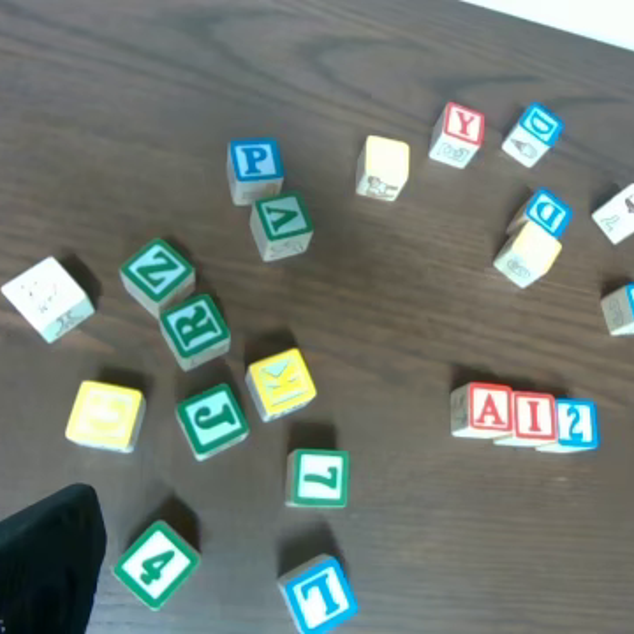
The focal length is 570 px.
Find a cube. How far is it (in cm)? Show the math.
Position in the image: (157, 564)
Endpoints: (135, 542), (178, 586)
Span in pixels = sqrt((178 - 135)^2 + (586 - 542)^2) = 62 px
Actual span ≈ 3.0 cm
Depth = focal length * actual span / span in pixels = 570 * 3.0 / 62 = 27.6 cm
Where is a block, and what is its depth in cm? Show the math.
Position in the image: (44, 293)
Endpoints: (27, 271), (72, 328)
Span in pixels = sqrt((72 - 27)^2 + (328 - 271)^2) = 73 px
Actual span ≈ 3.7 cm
Depth = focal length * actual span / span in pixels = 570 * 3.7 / 73 = 28.9 cm
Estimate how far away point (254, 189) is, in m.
0.362
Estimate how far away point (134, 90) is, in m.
0.381
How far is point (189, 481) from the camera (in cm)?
31.8
